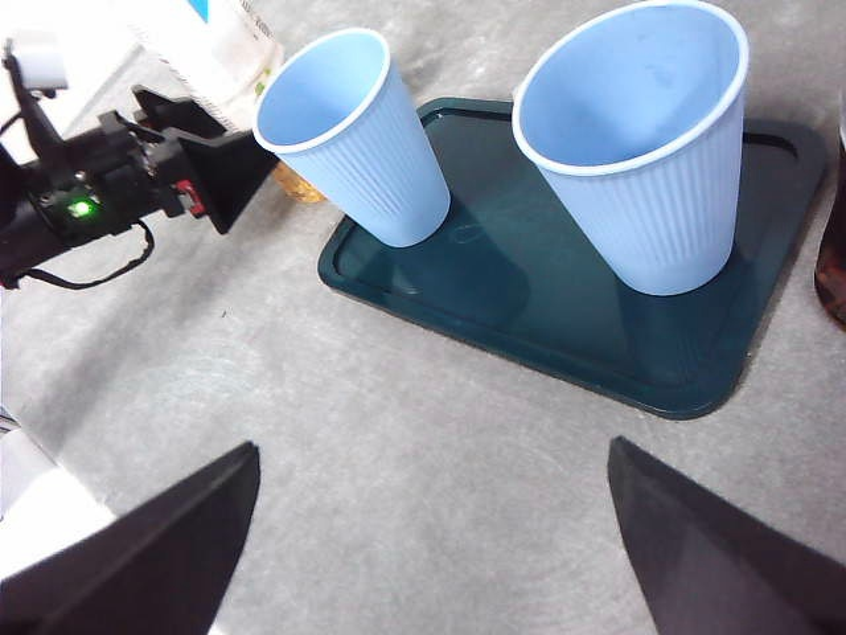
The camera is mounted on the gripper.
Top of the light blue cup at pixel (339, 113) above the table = 4 inches
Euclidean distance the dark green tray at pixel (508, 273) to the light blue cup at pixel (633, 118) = 4 inches
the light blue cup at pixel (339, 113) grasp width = 3 inches
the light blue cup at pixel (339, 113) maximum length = 5 inches
